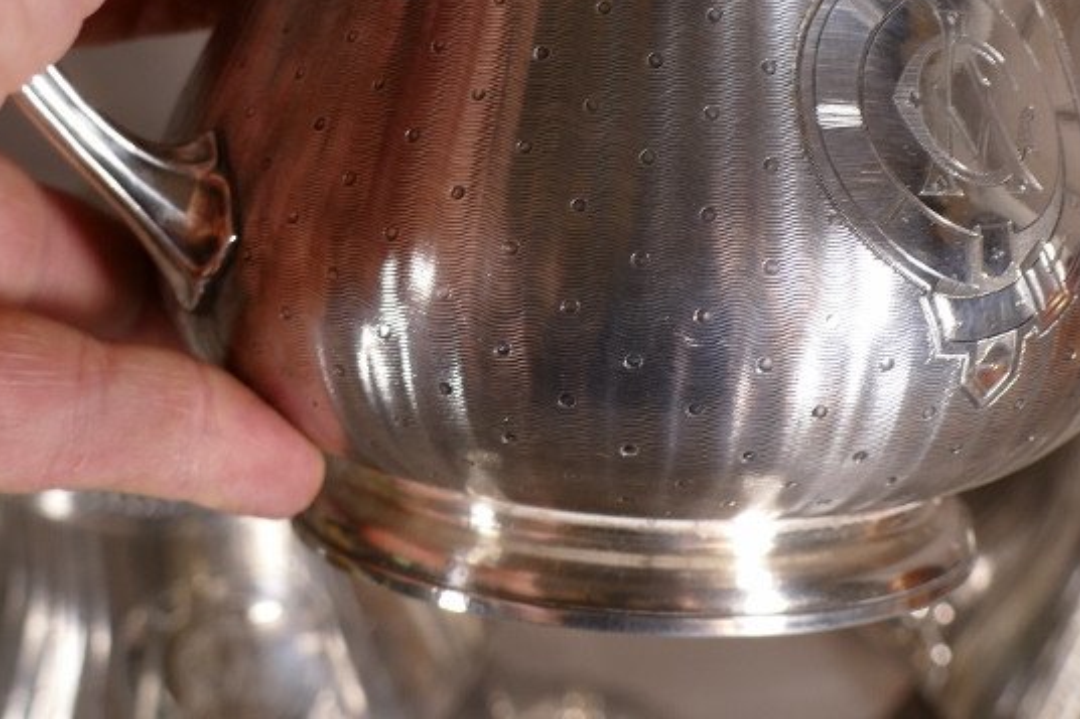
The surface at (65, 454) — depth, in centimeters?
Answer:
Roughly 39.3cm
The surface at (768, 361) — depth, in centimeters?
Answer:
Roughly 32.5cm
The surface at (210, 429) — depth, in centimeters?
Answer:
Roughly 37.8cm
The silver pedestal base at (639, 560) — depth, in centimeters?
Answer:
Roughly 35.0cm
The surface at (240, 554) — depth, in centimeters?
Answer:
Roughly 45.1cm
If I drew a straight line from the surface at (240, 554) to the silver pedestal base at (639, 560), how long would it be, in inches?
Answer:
Roughly 4.9in
